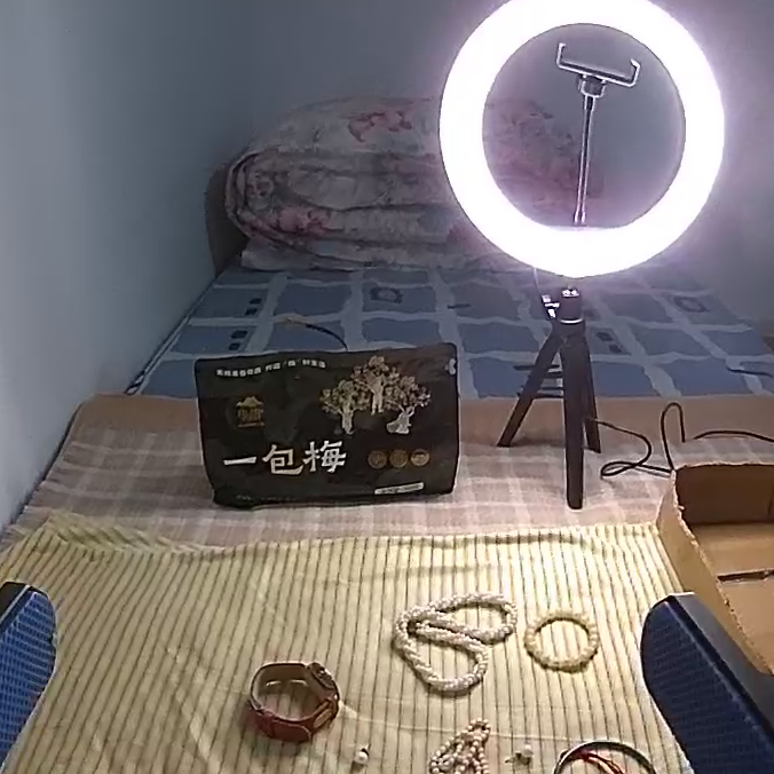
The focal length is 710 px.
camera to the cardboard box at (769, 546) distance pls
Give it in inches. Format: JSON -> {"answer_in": 22}
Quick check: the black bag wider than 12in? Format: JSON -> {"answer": false}
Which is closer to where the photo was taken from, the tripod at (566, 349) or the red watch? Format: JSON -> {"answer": "red watch"}
